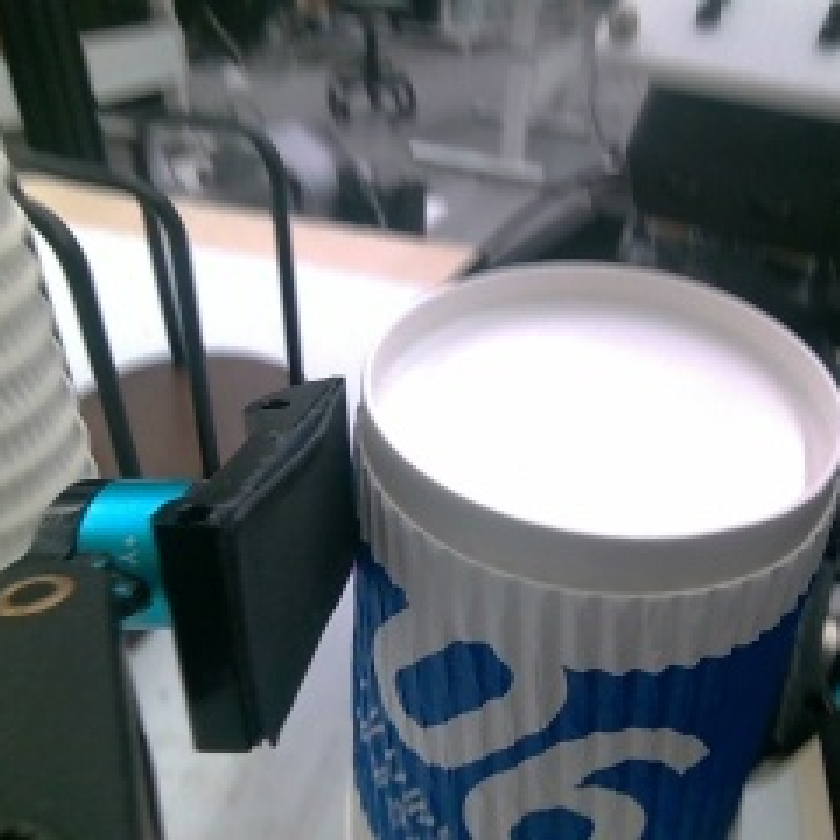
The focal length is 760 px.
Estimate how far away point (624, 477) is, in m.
0.08
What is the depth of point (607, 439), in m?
0.09
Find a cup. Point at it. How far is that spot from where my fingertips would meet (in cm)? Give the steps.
Where the fingertips would meet: pixel (597, 469), depth ≈ 11.4 cm
Cup: pixel (600, 418), depth ≈ 8.9 cm
Ahead = object depth - fingertip depth = 8.9 - 11.4 = -2.5 cm
Right of the fingertips ≈ -0.2 cm
Down from the fingertips ≈ -0.8 cm
Total distance = √(ahead² + right² + down²) = √((-2.5)² + (-0.2)² + (-0.8)²) = 2.6 cm
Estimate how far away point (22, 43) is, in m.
1.09
